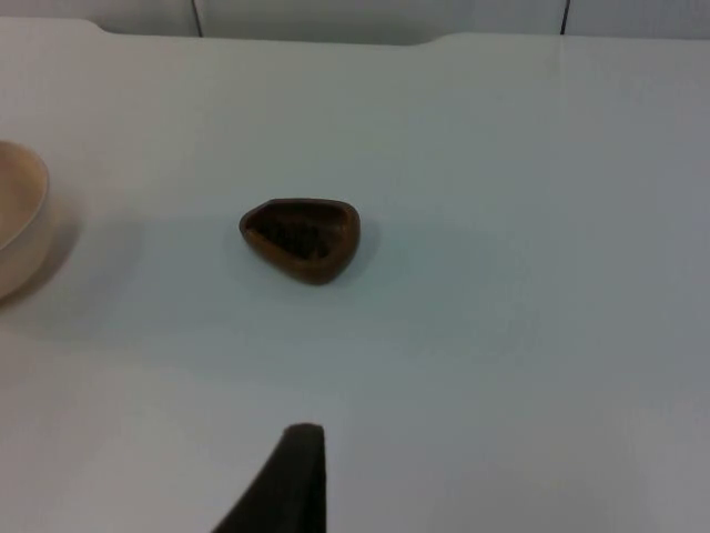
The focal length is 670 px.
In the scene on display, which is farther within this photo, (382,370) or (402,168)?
(402,168)

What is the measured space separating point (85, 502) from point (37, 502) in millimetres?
30

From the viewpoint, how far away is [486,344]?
46.7 cm

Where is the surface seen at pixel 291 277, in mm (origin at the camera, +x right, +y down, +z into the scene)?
(-48, -7, 515)

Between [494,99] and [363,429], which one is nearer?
[363,429]

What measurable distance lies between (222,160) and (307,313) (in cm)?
19.8

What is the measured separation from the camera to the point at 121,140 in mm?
636

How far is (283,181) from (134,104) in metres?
0.196

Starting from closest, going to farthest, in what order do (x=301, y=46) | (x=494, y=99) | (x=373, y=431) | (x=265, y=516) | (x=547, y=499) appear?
(x=265, y=516) < (x=547, y=499) < (x=373, y=431) < (x=494, y=99) < (x=301, y=46)

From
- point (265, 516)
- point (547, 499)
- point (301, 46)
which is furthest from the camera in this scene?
point (301, 46)

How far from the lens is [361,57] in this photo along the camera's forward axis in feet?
2.333

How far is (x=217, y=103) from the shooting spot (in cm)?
66.9

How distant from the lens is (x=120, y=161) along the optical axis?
616mm

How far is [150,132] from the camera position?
2.109 feet

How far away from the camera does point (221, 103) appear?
0.668 m

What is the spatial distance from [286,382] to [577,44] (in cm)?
48.5

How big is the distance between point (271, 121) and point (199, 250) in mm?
173

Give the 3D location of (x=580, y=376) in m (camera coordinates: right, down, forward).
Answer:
(0.149, 0.060, 0.446)

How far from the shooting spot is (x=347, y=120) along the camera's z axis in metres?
0.641

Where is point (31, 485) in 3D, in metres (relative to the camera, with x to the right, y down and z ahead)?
(-0.196, 0.122, 0.416)

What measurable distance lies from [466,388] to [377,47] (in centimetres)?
42.5

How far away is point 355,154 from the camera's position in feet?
1.993

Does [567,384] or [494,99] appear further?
[494,99]
